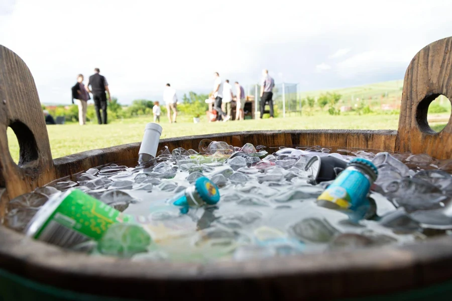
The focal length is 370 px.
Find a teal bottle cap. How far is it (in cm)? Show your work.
Position in the image: (207, 190)
Endpoints: (198, 178), (216, 202)
Apparent size = √((216 − 198)² + (202 − 178)²) = 30 px
Real size ≈ 3.3 cm
Distance = focal length × real size ÷ apparent size = 370 × 3.3 ÷ 30 = 40.7 cm
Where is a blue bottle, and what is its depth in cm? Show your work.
Position in the image: (351, 187)
Endpoints: (331, 208), (373, 164)
Apparent size = √((373 − 331)² + (208 − 164)²) = 61 px
Real size ≈ 6.3 cm
Distance = focal length × real size ÷ apparent size = 370 × 6.3 ÷ 61 = 38.2 cm
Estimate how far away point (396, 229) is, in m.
0.355
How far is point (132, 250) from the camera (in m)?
0.335
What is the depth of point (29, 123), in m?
0.465
